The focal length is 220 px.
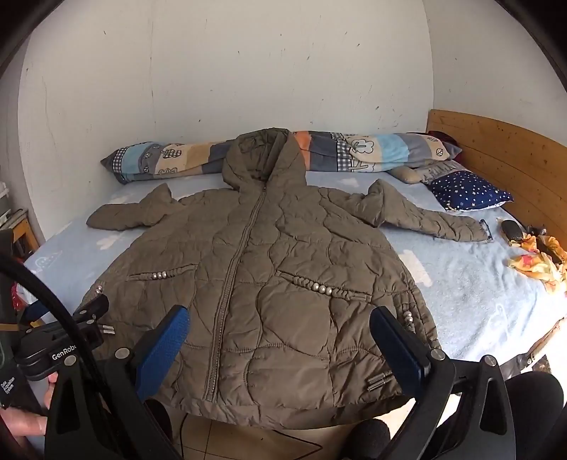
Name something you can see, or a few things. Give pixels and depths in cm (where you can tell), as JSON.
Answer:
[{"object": "navy star pillow", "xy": [468, 191]}, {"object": "wooden headboard", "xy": [503, 156]}, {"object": "long patchwork bolster", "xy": [354, 152], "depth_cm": 81.7}, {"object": "yellow cloth", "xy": [539, 262]}]

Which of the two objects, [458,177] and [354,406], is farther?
[458,177]

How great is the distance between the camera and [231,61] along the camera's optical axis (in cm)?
97.4

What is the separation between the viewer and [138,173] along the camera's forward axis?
881 mm

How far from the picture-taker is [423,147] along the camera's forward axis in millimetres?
724

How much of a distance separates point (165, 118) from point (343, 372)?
1.655m

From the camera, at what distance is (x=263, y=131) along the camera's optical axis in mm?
709

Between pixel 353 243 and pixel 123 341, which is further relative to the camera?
pixel 353 243

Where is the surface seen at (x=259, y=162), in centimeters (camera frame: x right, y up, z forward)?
(-7.3, 28.8, 73.2)

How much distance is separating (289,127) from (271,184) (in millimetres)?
821

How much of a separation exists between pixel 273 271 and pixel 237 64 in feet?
4.462

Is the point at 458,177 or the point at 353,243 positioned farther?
the point at 458,177

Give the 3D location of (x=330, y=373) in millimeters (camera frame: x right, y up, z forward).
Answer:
(52, -133, 189)

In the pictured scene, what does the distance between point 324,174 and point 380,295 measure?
2.311 ft

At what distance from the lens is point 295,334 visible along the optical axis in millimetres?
224

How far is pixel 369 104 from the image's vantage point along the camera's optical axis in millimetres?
1083

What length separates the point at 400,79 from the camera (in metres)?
0.944

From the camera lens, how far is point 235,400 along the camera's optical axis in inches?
6.51
